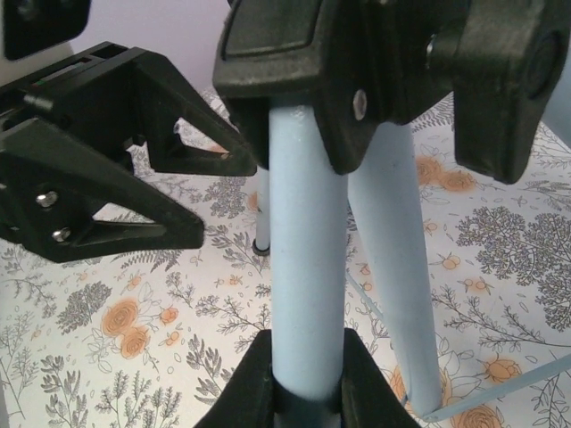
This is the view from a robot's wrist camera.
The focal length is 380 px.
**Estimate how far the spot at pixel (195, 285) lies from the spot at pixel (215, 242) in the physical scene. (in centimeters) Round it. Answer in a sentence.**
As the crow flies, the spot at pixel (215, 242) to the spot at pixel (195, 285) is 5 cm.

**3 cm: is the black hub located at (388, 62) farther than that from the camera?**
yes

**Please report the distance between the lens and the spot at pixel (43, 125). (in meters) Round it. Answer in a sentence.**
The spot at pixel (43, 125) lies at roughly 0.15 m from the camera.

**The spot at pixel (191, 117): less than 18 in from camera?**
yes

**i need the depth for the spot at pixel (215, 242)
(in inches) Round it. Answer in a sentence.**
The depth of the spot at pixel (215, 242) is 17 in.

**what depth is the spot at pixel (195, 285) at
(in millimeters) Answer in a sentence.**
The spot at pixel (195, 285) appears at a camera distance of 388 mm.

